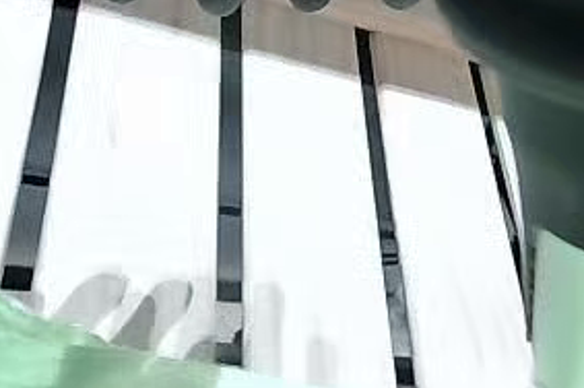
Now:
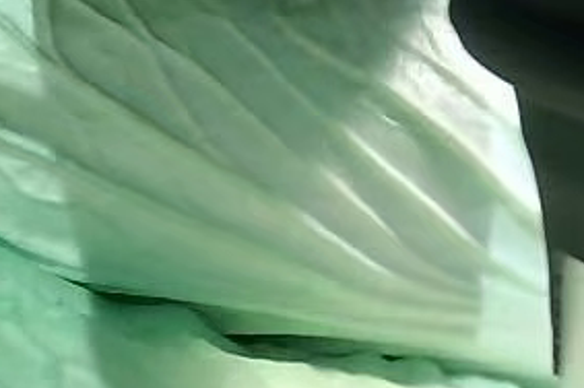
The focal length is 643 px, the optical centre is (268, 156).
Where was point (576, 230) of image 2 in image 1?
on the gripper
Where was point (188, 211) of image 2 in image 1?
out of view
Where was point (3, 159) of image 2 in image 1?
out of view
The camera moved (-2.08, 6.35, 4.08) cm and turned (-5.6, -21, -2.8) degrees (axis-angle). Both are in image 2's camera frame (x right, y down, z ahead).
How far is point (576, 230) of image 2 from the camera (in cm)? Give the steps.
Match in image 1: it moves with the camera, so can't triangulate
Estimated depth ≈ 6.0 cm
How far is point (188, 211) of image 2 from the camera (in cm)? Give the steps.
Match in image 1: out of view, so can't triangulate
Estimated depth ≈ 10.0 cm
